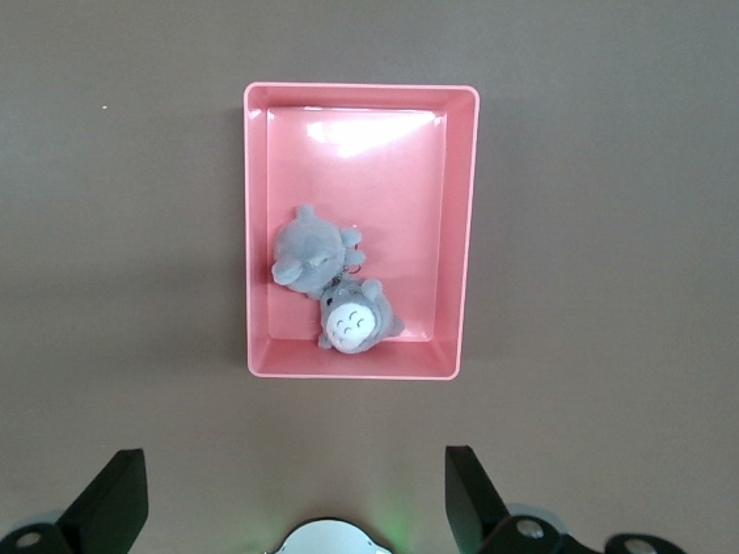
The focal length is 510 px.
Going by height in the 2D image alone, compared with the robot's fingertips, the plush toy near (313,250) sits higher.
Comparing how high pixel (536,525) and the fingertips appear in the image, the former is lower.
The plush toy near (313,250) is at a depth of 57.9cm.
